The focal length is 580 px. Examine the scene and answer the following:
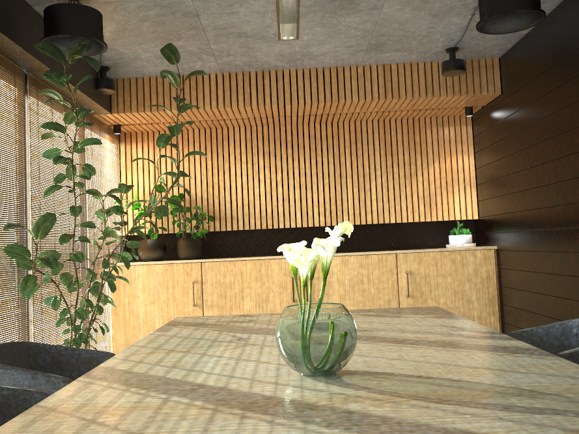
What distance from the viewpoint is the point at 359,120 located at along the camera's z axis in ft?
25.9

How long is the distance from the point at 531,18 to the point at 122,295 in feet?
17.9

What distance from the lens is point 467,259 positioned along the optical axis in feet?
23.9

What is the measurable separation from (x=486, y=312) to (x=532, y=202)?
1.72 meters

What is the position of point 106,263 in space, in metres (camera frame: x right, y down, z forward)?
(-1.69, 0.43, 5.29)

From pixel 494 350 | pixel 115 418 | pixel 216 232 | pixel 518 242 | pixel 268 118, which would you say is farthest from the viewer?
pixel 216 232

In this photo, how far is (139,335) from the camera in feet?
23.7

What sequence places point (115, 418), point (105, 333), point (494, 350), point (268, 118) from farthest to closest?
1. point (268, 118)
2. point (105, 333)
3. point (494, 350)
4. point (115, 418)

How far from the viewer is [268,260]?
728 centimetres

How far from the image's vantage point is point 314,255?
6.63 feet

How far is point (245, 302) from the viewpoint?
7.26 m

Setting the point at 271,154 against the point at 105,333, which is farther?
the point at 271,154

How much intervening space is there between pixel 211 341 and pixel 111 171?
204 inches

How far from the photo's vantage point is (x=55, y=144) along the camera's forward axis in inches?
227

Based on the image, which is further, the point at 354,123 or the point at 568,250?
the point at 354,123

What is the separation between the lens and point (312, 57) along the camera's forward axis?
6.47 meters

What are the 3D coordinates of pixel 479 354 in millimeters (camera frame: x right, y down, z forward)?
(752, 542, 2313)

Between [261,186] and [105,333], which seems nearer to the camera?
[105,333]

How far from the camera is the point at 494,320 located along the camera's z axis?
7.24 m

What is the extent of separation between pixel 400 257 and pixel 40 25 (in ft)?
15.7

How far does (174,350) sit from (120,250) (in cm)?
545

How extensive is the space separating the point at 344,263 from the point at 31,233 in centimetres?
390

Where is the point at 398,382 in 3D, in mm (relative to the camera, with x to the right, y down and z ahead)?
(354, 541, 1901)
